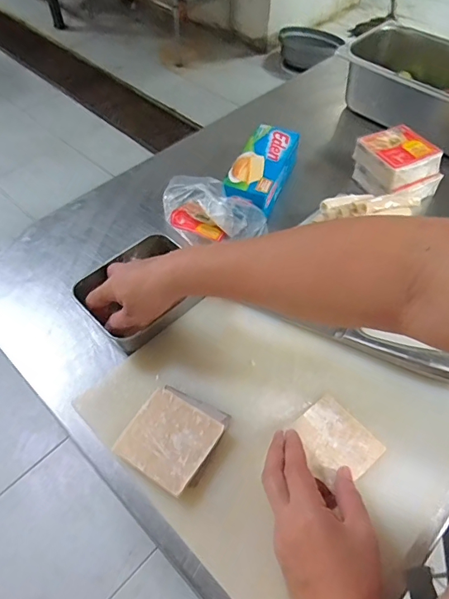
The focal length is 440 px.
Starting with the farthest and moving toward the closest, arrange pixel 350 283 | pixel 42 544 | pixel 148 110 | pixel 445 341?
pixel 148 110 → pixel 42 544 → pixel 350 283 → pixel 445 341

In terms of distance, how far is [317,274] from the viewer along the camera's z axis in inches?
12.45

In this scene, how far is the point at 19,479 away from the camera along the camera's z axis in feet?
4.277

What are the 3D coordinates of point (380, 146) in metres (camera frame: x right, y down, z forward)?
(0.219, -0.216, 0.619)

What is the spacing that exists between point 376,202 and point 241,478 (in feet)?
1.184

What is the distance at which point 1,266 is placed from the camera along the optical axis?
57.2cm

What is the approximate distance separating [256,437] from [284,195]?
372 millimetres

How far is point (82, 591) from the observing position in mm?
1116

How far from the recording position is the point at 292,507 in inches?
13.00

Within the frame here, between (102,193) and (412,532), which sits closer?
(412,532)

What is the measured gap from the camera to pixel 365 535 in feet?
1.072

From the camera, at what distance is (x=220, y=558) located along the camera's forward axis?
36.2cm

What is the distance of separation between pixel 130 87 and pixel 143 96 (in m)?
0.103

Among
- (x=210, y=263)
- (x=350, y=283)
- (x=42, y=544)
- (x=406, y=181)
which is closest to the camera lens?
(x=350, y=283)

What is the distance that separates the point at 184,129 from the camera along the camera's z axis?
8.220 feet

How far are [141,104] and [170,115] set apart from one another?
18.9 centimetres

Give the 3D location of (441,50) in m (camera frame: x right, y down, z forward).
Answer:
(0.383, -0.440, 0.775)

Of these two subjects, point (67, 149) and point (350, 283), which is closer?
point (350, 283)

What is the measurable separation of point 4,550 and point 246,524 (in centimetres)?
109.1

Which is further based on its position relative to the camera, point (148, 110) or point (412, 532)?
point (148, 110)

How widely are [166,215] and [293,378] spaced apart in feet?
0.948

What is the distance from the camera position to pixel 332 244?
30.5cm

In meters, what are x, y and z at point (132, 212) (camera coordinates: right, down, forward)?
(-0.133, -0.125, 0.629)
